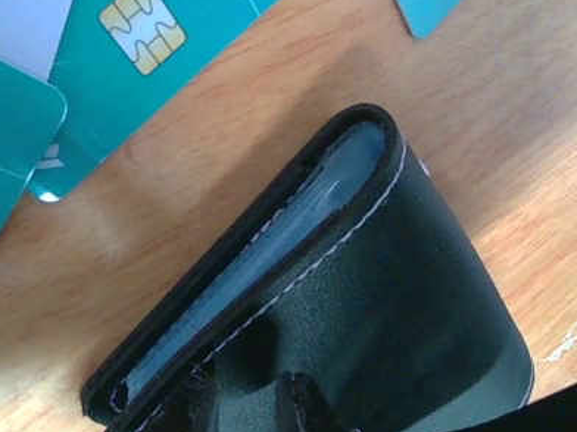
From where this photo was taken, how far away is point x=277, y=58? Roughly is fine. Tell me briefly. That's 0.09 metres.
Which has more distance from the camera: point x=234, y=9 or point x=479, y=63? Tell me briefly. Probably point x=479, y=63.
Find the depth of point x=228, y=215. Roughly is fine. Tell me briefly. I'd estimate 0.10 metres.
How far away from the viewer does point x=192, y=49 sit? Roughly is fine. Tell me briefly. I'd say 0.08 metres.
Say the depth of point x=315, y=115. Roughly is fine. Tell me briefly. Looks like 0.10 metres.
